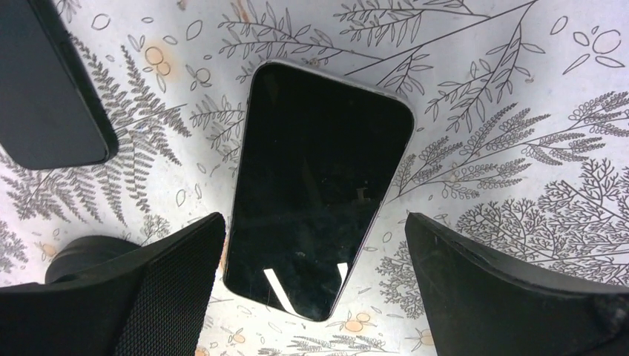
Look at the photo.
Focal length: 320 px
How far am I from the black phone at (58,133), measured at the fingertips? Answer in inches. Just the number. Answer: 5.7
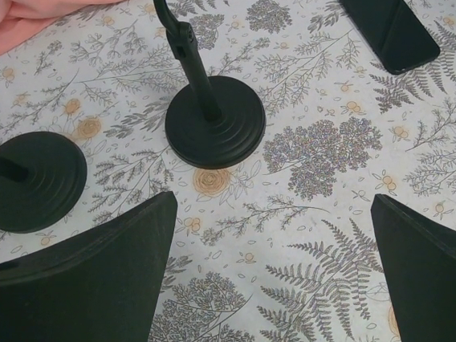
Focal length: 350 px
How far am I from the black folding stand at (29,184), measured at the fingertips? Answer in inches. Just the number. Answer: 13.0
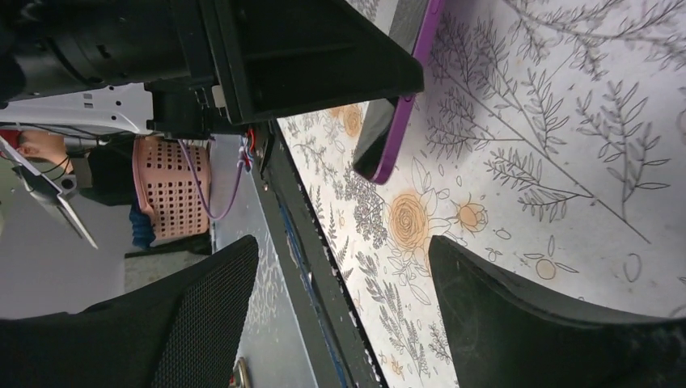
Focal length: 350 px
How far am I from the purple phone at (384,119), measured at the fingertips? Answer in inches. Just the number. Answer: 2.7
